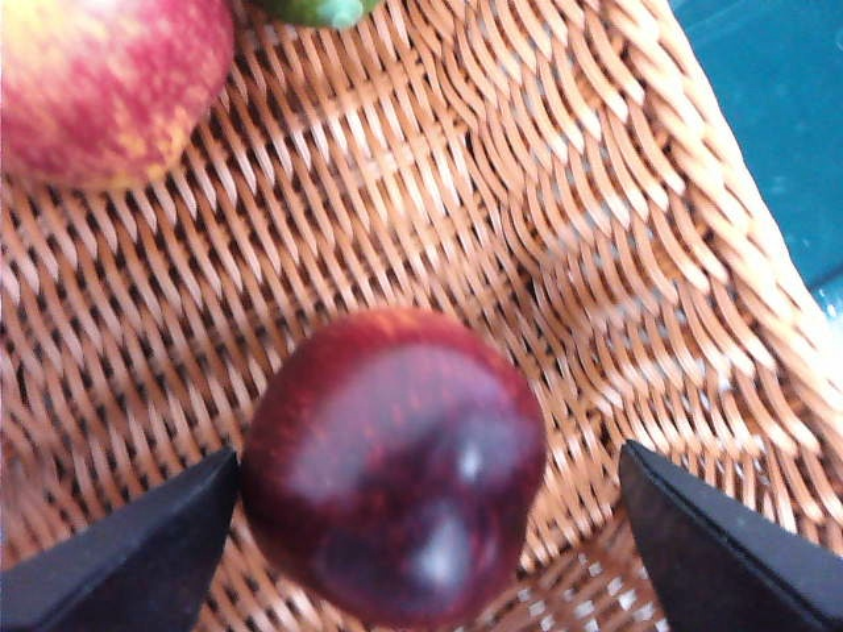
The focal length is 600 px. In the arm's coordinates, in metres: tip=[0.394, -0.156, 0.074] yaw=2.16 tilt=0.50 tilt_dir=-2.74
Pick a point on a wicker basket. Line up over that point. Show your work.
Wicker basket: at (522, 167)
Spot straight below the gripper: (436, 460)
Offset right in the image ≈ 0.025 m
Offset up in the image ≈ 0.072 m
Image right, in the arm's axes = (cos(yaw), sin(yaw)) = (cos(2.16), sin(2.16)) = (-0.556, 0.831)
Image up, in the arm's axes = (-sin(yaw), cos(yaw)) = (-0.831, -0.556)
Move = offset right × image right + offset up × image up = 0.025 × (-0.556, 0.831) + 0.072 × (-0.831, -0.556) = (-0.074, -0.019) m
Target = tip + move = (0.394, -0.156) + (-0.074, -0.019) = (0.320, -0.175) m
Length of the move = √((-0.074)² + (-0.019)²) = 0.076 m
Lined up before the move (within 0.02 m)? 0.076 ≥ 0.02, so no
